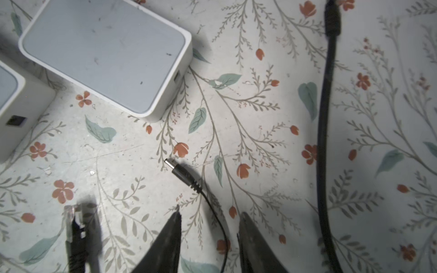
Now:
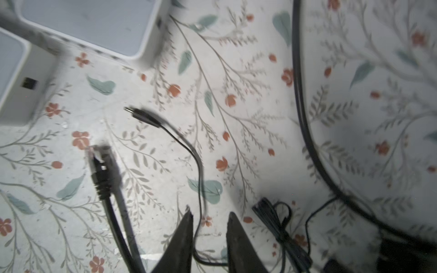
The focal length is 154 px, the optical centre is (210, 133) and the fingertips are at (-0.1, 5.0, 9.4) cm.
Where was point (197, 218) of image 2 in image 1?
out of view
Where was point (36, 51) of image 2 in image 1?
[31, 87]
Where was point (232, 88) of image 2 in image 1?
[246, 157]
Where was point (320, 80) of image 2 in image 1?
[343, 162]
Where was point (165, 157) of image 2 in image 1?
[158, 228]
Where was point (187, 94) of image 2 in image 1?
[195, 156]
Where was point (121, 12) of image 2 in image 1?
[137, 63]
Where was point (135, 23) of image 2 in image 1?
[150, 77]
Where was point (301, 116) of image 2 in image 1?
[321, 200]
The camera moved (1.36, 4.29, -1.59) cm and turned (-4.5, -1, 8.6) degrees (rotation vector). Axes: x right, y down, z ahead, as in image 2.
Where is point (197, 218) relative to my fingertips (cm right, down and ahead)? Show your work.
In image 1: out of view, so can't triangulate
Depth ~ 13.9 cm
Right of the camera ~ -1.2 cm
Down from the camera ~ 7.2 cm
From the fingertips = (right, down, depth) - fingertips = (-1.2, 7.2, 13.9) - (-0.1, 5.0, 9.4) = (-1.1, 2.2, 4.5) cm
If I closed now, would that point be between the fingertips? no
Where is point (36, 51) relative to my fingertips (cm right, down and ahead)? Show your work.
In image 1: (31, 87)
Lens distortion: small
With the camera's turn undone = (31, 87) rotated by (4.5, 1, -8.6) degrees = (28, 102)
Disparity in y = 102 - 51 = 51 px
Pixels from centre = 102 - 133 = -31 px
Depth = (focal length * move down - pixels from centre * move ahead) / disparity = (154 * 4.29 - (-31) * (-1.59)) / 51 = (660.66 - 49.29) / 51 = 611.37 / 51 = 12.0 cm
Right of the camera ~ -13.7 cm
Down from the camera ~ -6.0 cm
From the fingertips = (right, down, depth) - fingertips = (-13.7, -6.0, 12.0) - (-0.1, 5.0, 9.4) = (-13.6, -11.0, 2.6) cm
If I closed now, would that point be between the fingertips? no
